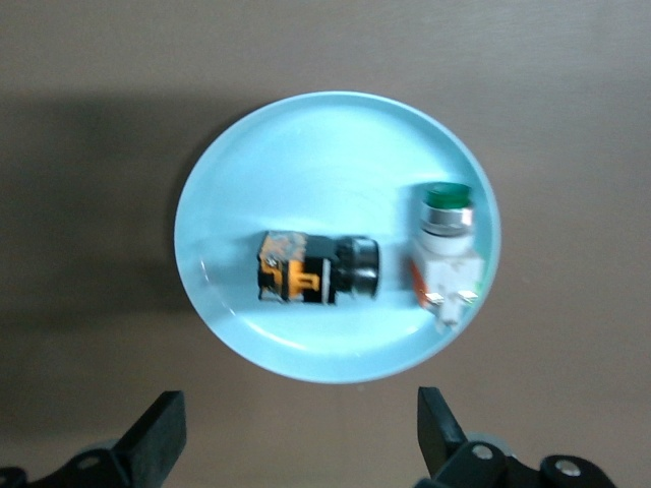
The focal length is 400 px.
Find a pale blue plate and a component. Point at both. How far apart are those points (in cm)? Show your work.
Pale blue plate: at (329, 163), depth ≈ 21.7 cm
Component: at (306, 268), depth ≈ 21.2 cm
Gap in the image plane ≈ 5.9 cm
Depth gap = 21.7 − 21.2 = 0.5 cm
Distance = √(gap in the image plane² + depth gap²) = √(5.9² + 0.5²) = 5.9 cm
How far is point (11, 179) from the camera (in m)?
0.222
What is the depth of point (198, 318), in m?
0.265
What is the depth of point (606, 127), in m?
0.213
